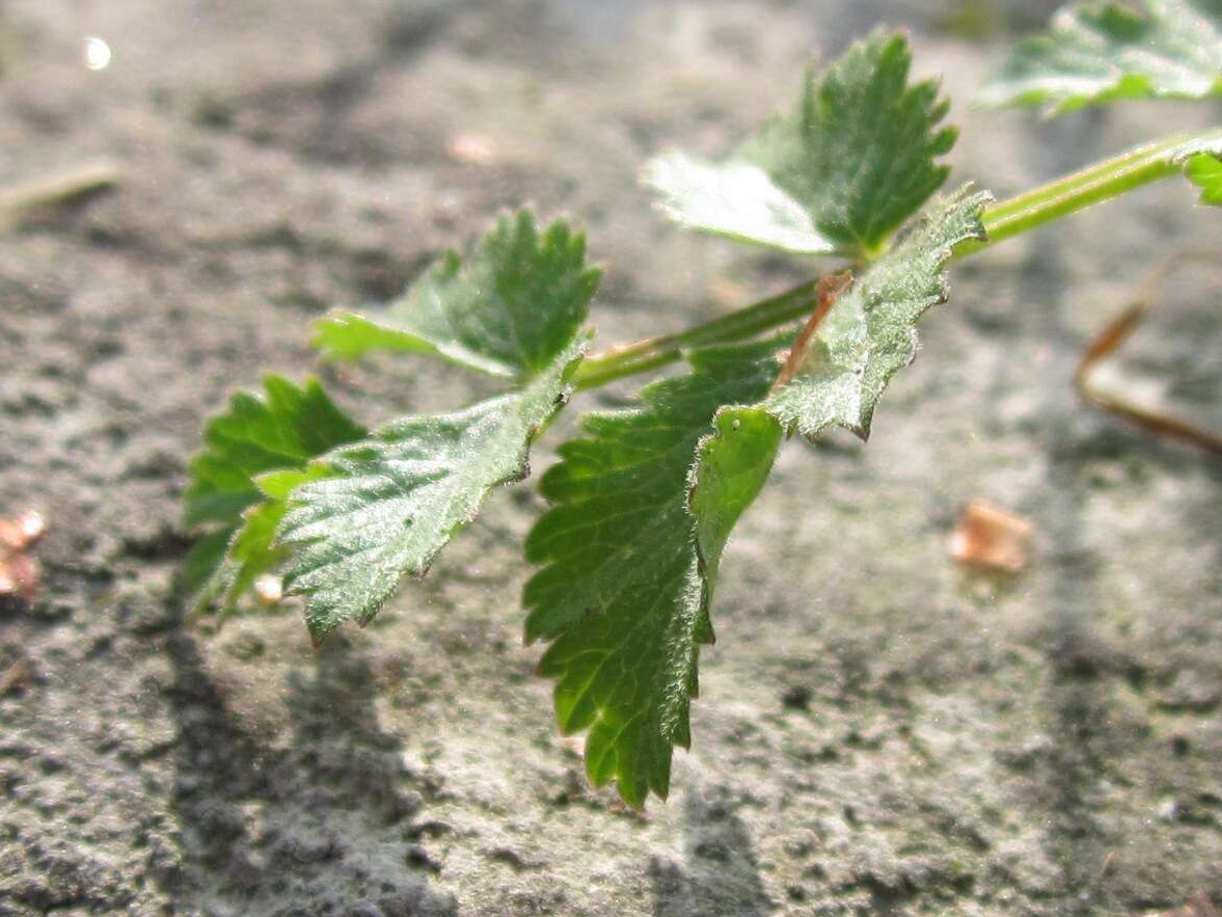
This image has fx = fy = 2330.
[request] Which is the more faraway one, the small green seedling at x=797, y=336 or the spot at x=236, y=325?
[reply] The spot at x=236, y=325
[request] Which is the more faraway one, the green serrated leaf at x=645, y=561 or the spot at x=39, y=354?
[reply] The spot at x=39, y=354
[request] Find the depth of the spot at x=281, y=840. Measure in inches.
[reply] ~4.6 inches
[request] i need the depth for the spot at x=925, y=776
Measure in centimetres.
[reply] ~12.2 centimetres
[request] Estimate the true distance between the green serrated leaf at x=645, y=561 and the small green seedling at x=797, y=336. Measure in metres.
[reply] ~0.013 metres
